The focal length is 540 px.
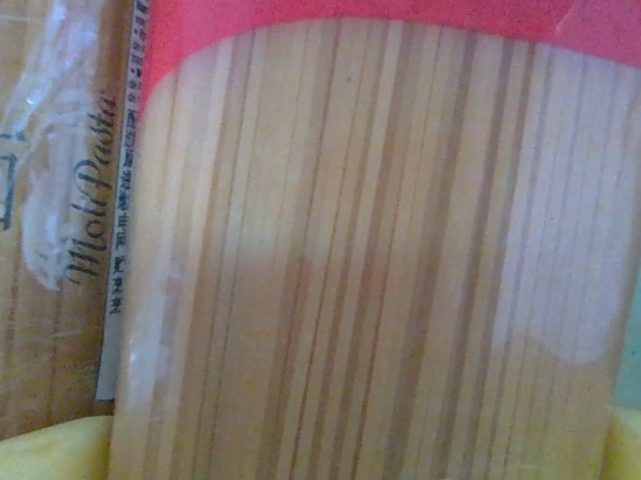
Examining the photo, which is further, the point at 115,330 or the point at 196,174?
the point at 115,330

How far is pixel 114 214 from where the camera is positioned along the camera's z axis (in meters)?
0.09

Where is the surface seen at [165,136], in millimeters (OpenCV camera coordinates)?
(-20, -14, 71)

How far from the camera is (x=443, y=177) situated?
6.8 cm

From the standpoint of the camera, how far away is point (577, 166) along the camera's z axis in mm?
68

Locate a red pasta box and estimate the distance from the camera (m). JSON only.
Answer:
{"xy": [396, 242], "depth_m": 0.068}

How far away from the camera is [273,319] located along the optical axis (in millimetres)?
70

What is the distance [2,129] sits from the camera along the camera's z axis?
2.94 inches

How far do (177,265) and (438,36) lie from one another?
4.5 cm

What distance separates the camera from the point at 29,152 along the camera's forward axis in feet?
0.25

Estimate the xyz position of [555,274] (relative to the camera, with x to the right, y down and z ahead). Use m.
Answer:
(0.031, 0.005, 0.070)

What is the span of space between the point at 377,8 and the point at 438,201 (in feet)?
0.08

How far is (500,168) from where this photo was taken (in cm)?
6.7

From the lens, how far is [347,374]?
0.230ft

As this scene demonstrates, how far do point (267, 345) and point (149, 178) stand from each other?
27 millimetres

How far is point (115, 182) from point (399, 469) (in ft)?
0.20
